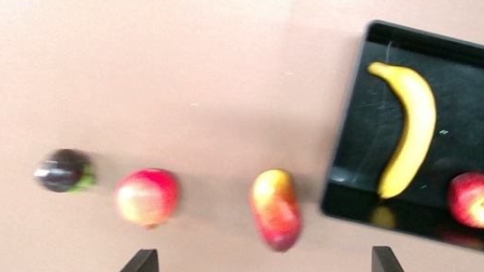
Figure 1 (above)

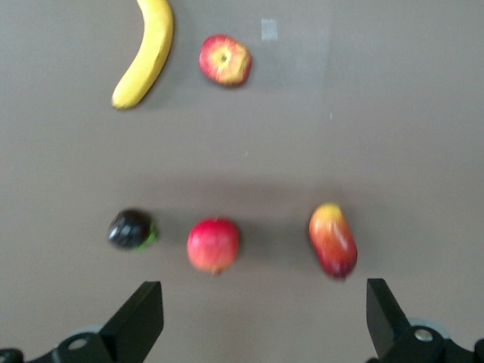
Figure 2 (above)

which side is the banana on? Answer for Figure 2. left
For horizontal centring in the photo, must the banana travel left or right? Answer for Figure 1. left
